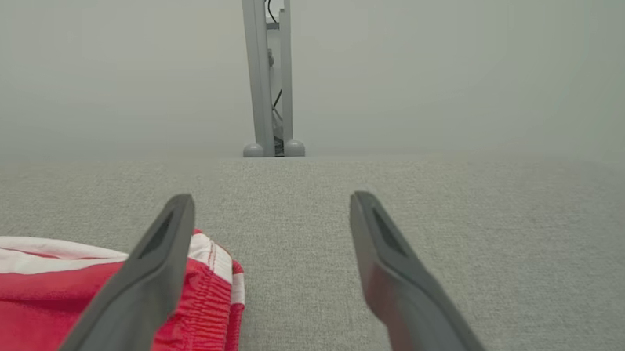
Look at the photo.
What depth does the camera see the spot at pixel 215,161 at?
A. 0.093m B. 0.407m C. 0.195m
B.
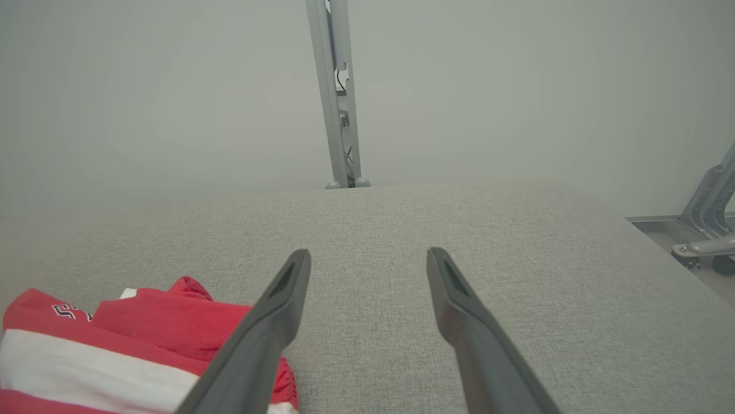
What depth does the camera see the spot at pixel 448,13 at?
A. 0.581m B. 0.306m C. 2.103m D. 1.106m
A.
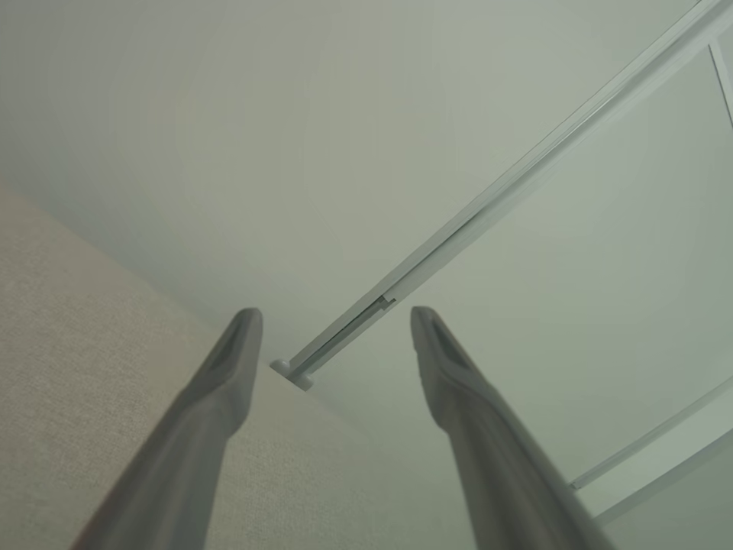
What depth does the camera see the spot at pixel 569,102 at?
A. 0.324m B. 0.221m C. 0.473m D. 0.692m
D.
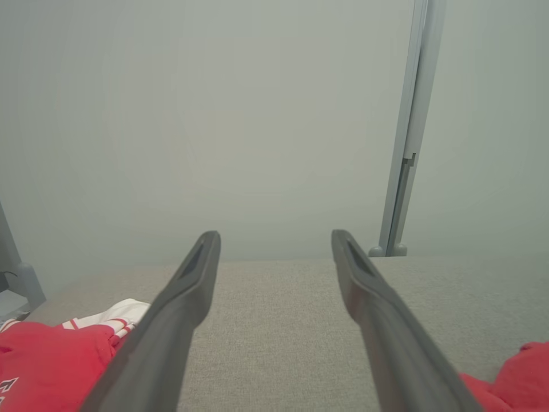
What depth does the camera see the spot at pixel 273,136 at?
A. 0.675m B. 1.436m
A.
